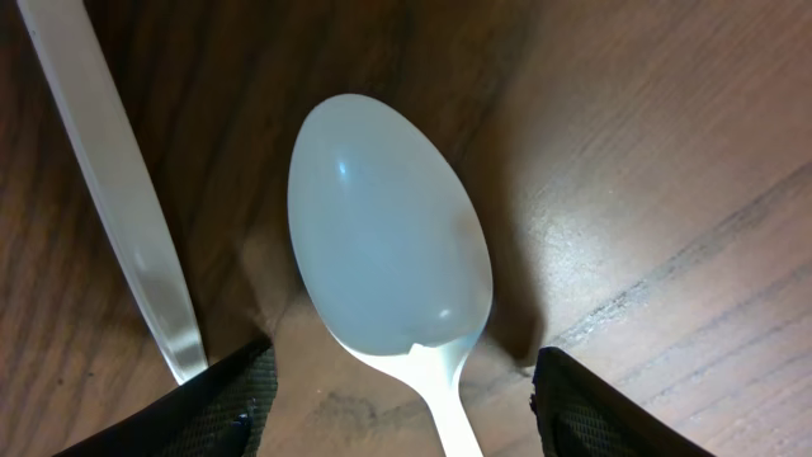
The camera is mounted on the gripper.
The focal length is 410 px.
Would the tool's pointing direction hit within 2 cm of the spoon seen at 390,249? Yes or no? No
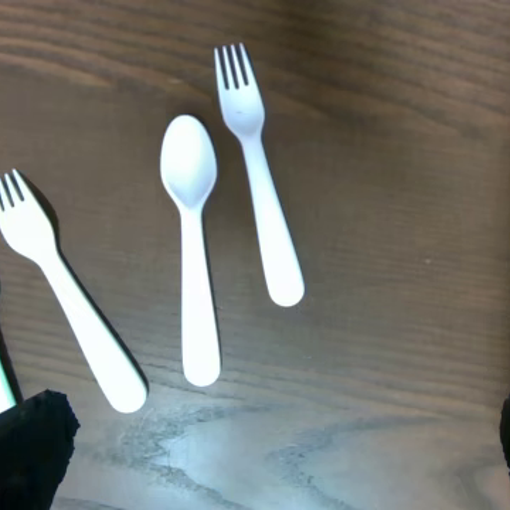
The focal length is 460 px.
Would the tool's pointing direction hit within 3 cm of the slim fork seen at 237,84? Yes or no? No
